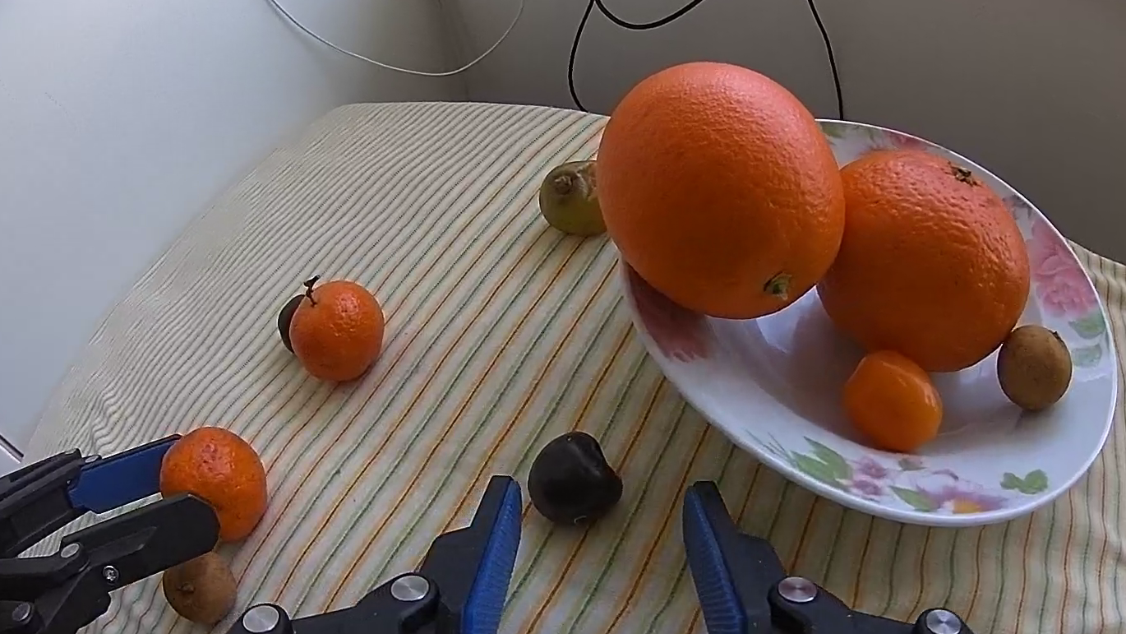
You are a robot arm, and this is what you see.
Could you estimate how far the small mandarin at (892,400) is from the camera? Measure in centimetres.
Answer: 11.2cm
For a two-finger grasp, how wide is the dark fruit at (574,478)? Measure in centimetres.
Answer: 2.3cm
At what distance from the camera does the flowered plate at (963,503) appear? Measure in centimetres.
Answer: 8.9cm
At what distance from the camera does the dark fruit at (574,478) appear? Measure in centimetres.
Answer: 12.5cm
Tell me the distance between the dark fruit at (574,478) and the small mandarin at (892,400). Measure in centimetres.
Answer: 8.3cm
